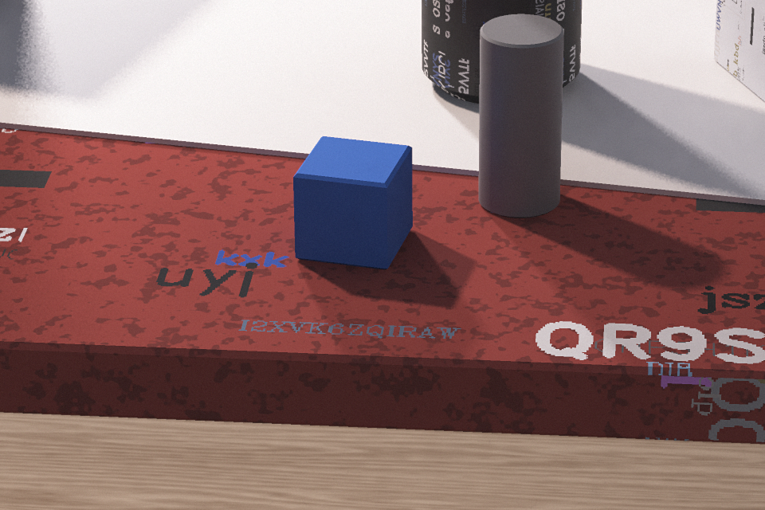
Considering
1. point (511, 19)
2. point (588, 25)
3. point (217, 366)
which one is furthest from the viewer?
point (588, 25)

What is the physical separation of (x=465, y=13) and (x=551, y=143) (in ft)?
0.308

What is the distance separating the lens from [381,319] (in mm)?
929

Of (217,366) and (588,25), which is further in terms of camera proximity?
(588,25)

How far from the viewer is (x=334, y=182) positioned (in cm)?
94.9

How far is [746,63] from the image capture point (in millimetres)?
1087

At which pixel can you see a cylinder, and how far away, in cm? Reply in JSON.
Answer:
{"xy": [520, 115], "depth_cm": 97.5}

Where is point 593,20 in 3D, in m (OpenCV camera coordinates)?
(0.089, -0.099, 1.154)

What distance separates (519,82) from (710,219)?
8.9 cm

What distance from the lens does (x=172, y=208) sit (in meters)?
1.005

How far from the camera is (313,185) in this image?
951 millimetres

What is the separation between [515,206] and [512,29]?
0.065 metres

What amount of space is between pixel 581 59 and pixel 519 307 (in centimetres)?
21.0

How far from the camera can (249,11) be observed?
1165 millimetres

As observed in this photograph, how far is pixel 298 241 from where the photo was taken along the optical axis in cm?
96.3

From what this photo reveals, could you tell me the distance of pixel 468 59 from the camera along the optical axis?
1.065 m

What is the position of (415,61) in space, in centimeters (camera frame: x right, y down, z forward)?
(1.3, -7.9, 111.6)

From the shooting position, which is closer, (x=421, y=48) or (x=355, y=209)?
(x=355, y=209)
